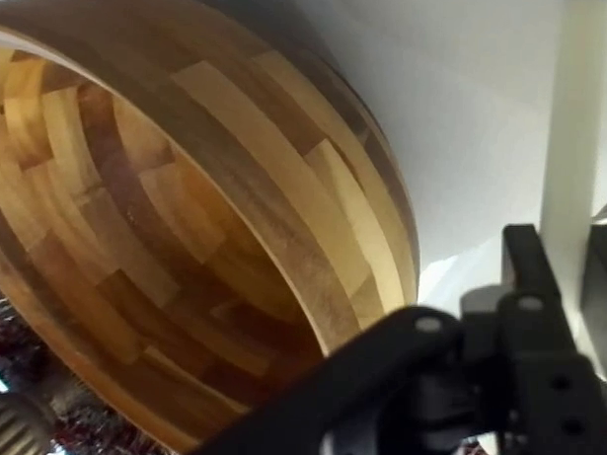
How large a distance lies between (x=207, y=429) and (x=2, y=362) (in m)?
0.553

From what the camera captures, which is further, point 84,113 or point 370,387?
point 84,113

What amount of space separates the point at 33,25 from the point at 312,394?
0.263 m

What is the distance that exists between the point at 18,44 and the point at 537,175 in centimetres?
24.8

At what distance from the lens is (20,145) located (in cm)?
48.4

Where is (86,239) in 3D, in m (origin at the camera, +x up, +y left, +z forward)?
(-0.007, 0.145, 0.532)

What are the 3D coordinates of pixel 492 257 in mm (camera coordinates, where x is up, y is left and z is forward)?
(-18, -114, 429)

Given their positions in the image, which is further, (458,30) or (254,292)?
(254,292)

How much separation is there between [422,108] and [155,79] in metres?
0.155

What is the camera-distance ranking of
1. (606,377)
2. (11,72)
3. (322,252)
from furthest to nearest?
(11,72), (322,252), (606,377)

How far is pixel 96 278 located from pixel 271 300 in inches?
4.72

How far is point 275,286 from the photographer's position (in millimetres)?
543

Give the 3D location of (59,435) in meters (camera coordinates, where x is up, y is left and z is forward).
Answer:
(-0.247, 0.283, 0.944)

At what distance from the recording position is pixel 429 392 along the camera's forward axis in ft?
0.384

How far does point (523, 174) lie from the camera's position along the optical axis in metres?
0.375

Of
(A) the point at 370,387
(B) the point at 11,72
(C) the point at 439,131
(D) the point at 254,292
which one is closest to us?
(A) the point at 370,387

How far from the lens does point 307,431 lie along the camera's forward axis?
0.321 ft

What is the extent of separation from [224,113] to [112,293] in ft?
0.901

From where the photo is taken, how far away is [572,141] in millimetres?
146

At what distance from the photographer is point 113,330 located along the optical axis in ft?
1.745

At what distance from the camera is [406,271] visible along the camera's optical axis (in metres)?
0.352

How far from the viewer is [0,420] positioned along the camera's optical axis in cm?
85.4

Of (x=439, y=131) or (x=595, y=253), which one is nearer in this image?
(x=595, y=253)
